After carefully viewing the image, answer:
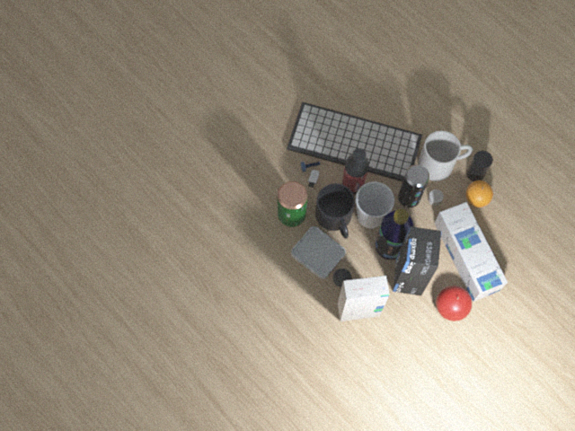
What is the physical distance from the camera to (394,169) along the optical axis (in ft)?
6.435

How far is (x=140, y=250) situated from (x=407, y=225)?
0.607 m

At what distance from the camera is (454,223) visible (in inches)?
73.04

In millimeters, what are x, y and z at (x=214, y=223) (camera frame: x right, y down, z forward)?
(-169, 18, 1927)

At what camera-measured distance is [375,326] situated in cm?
184.3

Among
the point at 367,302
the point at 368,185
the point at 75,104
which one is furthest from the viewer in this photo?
the point at 75,104

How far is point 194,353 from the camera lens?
181.8 cm

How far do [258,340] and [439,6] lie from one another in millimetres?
982

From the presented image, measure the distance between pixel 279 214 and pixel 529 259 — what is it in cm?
57.8

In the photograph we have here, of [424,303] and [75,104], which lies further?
[75,104]

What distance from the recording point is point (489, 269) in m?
1.817

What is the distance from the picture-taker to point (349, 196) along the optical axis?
189.8 cm

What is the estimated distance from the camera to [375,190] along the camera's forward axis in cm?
188.2

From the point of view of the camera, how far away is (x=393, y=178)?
1963 millimetres

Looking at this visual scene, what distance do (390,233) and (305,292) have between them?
0.244 metres

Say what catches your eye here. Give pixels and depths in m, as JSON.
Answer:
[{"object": "cup", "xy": [374, 204], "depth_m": 1.936}, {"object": "bottle", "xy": [393, 233], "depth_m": 1.765}]

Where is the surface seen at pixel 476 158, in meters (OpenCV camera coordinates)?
(0.431, -0.130, 1.903)

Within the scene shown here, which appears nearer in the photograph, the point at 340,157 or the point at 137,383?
the point at 137,383
